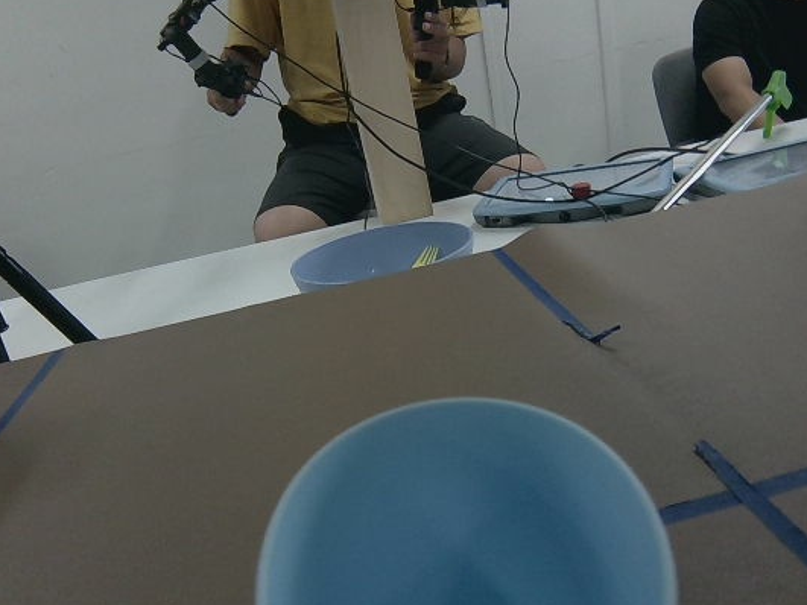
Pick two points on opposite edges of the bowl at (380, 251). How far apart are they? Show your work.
Physical size ≈ 19.9 cm
Opposite edges: (290, 271), (471, 231)
Apparent size = √((471 − 290)² + (271 − 231)²) = 185 px
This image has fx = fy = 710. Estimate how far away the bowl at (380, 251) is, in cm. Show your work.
Distance from the camera = focal length × physical size / apparent size = 710 × 19.9 / 185 = 76.4 cm
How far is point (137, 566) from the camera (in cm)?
32.6
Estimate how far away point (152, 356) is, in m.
0.569
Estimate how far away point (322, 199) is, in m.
1.410
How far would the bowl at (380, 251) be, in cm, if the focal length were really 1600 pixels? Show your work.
Distance from the camera = focal length × physical size / apparent size = 1600 × 19.9 / 185 = 172.1 cm
